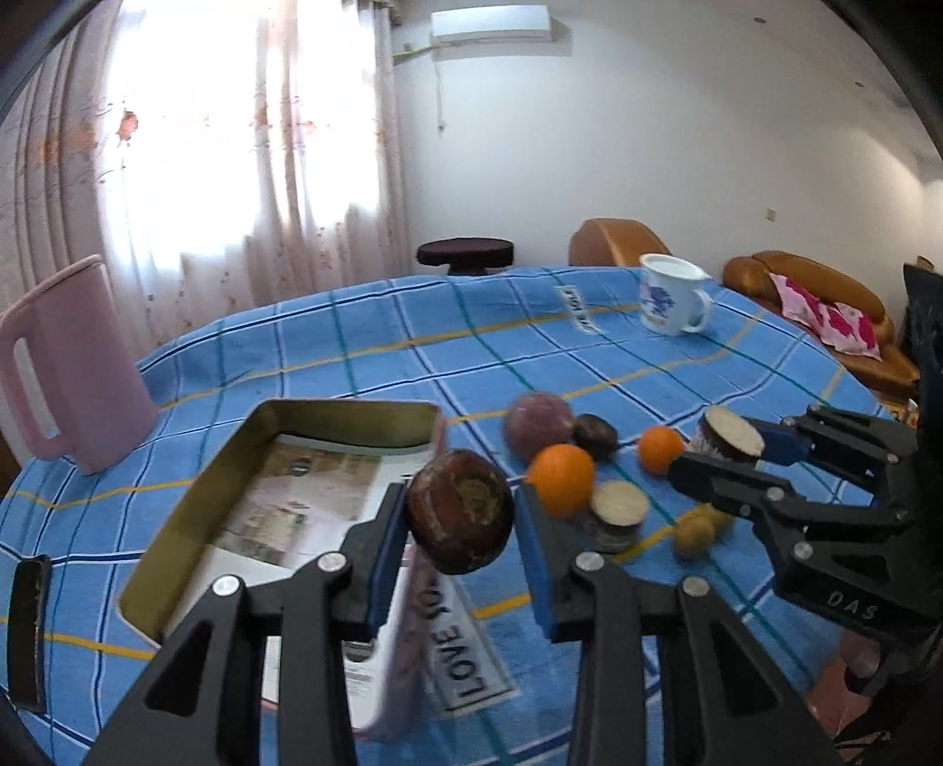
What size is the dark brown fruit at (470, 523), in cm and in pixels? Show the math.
Actual size ≈ 3.8 cm
Endpoints: (427, 464), (496, 558)
Size in pixels = sqrt((496 - 427)^2 + (558 - 464)^2) = 117 px
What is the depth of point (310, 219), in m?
1.373
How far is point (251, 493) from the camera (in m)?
0.225
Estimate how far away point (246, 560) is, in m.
0.177
